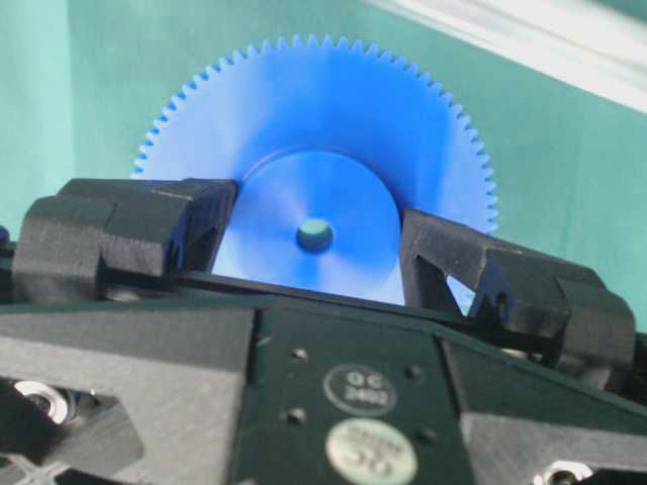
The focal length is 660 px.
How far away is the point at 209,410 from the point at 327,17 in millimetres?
247

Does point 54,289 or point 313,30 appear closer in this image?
point 54,289

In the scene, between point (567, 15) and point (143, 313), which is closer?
point (143, 313)

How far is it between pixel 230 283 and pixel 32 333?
0.045m

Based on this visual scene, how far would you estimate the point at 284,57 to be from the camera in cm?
17.6

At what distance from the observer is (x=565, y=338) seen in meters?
0.121

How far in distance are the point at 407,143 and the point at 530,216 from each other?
0.168m

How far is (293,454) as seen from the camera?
7.6 cm

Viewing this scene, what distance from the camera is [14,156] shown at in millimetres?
311

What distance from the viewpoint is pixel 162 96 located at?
12.01 inches

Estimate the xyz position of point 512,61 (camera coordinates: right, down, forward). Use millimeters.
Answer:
(90, -89, 308)

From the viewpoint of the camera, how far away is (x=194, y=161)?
0.602 feet

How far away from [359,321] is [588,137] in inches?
10.18

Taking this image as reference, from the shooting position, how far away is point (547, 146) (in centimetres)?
32.0

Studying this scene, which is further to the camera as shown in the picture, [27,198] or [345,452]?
[27,198]

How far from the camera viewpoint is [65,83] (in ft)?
0.991

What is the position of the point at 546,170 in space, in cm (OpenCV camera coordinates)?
(11.2, -4.0, 32.3)
